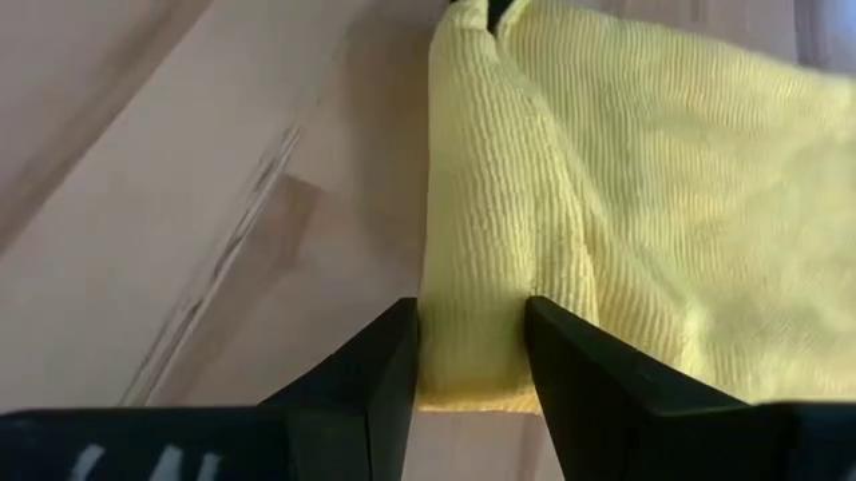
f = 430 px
Prompt: In image terms, is the yellow towel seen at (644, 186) left of the end effector?
Response: nope

Prompt: Using the camera on the wrist, should the hand be nudged up or down to point right at the yellow towel?
Response: up

Prompt: From the tips of the fingers, how far forward along the approach axis is the yellow towel?
Response: 4.8 centimetres

